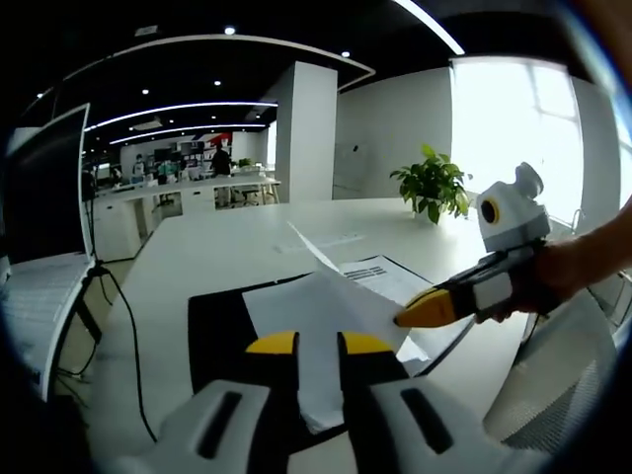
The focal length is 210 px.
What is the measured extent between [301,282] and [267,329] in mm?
140

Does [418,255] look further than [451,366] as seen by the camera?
Yes

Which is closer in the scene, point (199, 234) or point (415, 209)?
point (199, 234)

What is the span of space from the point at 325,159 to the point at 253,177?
3.771 ft

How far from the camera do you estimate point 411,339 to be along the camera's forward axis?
10.40 inches

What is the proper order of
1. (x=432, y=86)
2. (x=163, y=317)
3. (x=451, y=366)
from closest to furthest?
1. (x=451, y=366)
2. (x=163, y=317)
3. (x=432, y=86)

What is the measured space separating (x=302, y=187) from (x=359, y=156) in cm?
115.2

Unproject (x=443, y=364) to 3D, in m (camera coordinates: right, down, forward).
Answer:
(0.181, 0.186, 0.217)

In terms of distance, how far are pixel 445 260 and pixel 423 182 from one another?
0.443 m

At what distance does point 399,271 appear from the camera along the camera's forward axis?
0.470 meters

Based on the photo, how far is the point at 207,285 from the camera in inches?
15.31

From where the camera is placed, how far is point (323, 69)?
2.433 m

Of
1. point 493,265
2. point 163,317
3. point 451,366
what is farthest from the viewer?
point 163,317

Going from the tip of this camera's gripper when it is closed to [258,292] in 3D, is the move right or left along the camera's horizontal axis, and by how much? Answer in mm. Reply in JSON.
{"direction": "left", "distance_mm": 120}

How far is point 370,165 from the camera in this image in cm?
324.6

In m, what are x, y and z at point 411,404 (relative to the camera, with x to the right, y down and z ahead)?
(0.029, 0.052, 0.044)

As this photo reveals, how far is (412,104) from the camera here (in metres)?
2.361

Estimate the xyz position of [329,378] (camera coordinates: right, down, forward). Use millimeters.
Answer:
(14, 176, 213)

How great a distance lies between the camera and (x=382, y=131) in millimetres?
2936

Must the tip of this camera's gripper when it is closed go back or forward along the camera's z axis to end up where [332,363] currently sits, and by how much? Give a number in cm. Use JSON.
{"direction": "forward", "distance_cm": 12.0}

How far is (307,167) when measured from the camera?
2906 mm

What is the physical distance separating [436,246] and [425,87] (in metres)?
2.812

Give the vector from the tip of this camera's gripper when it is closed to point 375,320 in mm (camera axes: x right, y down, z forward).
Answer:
(49, 18, 59)

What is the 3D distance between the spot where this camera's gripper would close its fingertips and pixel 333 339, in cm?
18.6

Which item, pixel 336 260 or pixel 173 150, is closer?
pixel 336 260

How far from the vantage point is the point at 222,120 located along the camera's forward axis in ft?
18.075

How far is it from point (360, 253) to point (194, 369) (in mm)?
491
